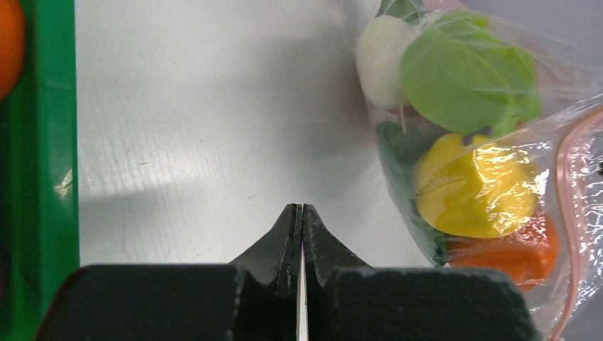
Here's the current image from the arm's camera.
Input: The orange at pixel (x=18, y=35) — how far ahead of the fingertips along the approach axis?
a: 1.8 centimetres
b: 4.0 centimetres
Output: a
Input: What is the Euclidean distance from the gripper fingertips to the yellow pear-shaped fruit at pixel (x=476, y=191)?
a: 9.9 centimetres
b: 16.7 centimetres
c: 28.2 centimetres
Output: a
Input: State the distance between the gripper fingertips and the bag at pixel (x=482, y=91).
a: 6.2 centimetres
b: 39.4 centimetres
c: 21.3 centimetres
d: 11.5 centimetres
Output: d
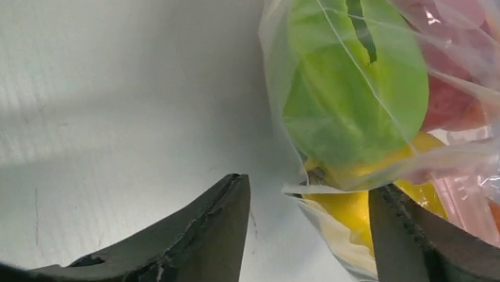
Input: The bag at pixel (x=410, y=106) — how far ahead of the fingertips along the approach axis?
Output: 2.1 centimetres
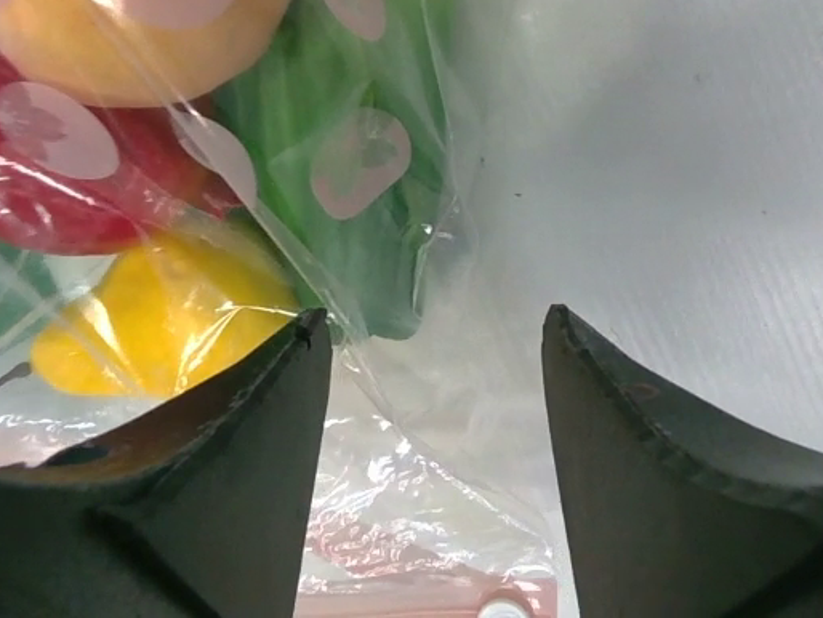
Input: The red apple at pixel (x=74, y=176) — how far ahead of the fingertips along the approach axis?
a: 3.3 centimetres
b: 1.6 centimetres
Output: a
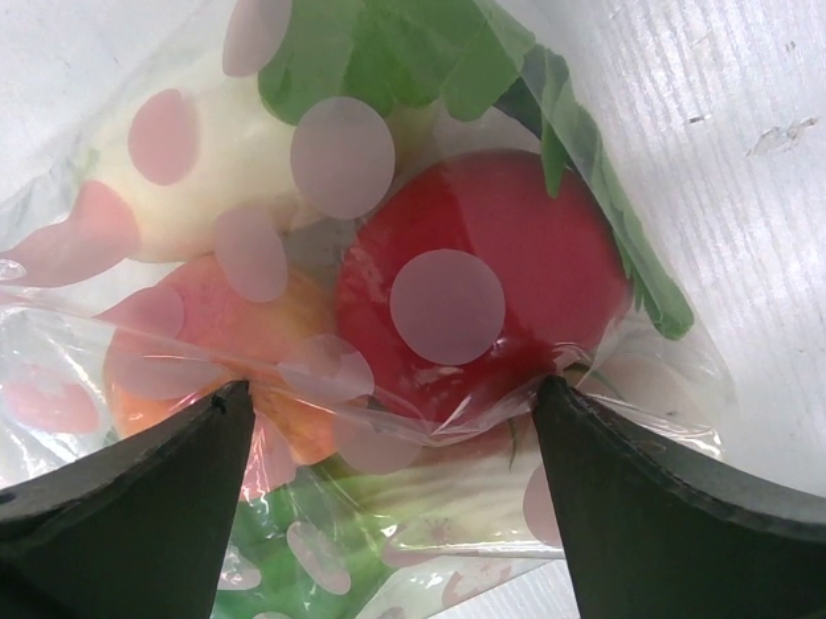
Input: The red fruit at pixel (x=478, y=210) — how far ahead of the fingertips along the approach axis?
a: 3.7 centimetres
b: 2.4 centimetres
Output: b
